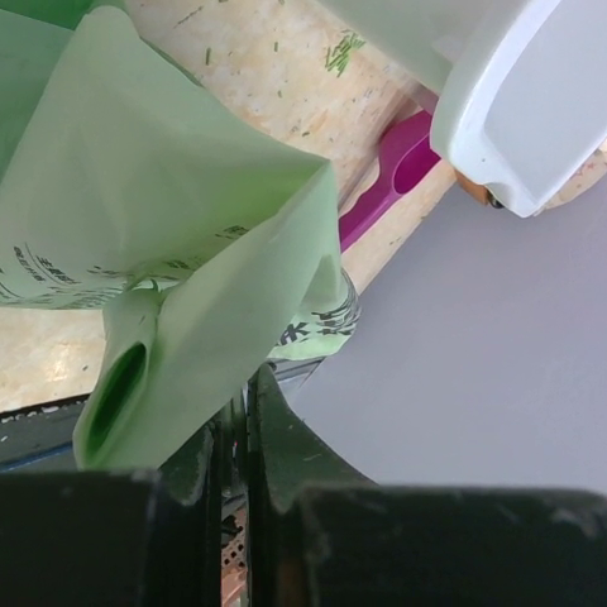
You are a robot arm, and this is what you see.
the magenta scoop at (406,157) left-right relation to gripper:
right
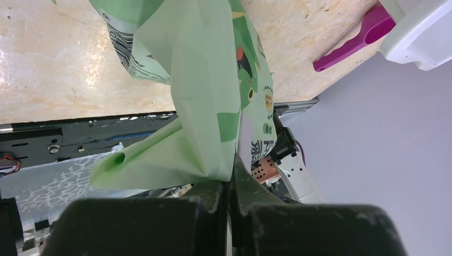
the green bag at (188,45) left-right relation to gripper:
left
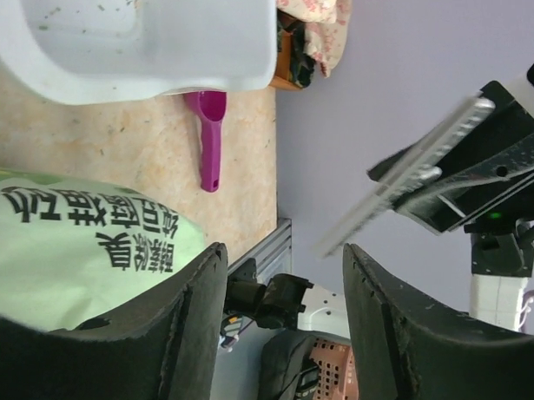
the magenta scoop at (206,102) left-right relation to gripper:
left
